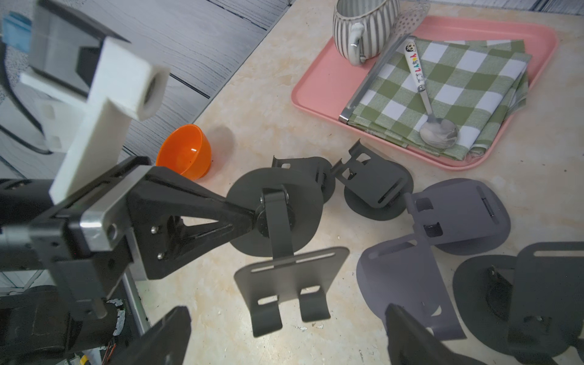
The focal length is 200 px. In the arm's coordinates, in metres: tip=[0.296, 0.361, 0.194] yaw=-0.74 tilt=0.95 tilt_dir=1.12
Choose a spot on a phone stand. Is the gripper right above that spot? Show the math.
Phone stand: pixel (290, 274)
Where the gripper would land: (344, 301)
Gap right in the picture ≈ -0.007 m
Gap up in the picture ≈ 0.017 m
Picture right, in the arm's axes = (cos(yaw), sin(yaw)) = (cos(-0.74), sin(-0.74)) = (0.738, -0.674)
Picture up, in the arm's axes = (-sin(yaw), cos(yaw)) = (0.674, 0.738)
Move = gap right · picture right + gap up · picture up = -0.007 · (0.738, -0.674) + 0.017 · (0.674, 0.738) = (0.006, 0.017) m
New position = tip + move = (0.296, 0.361) + (0.006, 0.017) = (0.302, 0.378) m
Distance to move = √(0.006² + 0.017²) = 0.018 m
Lined up (within 0.02 m)? 0.018 < 0.02, so yes
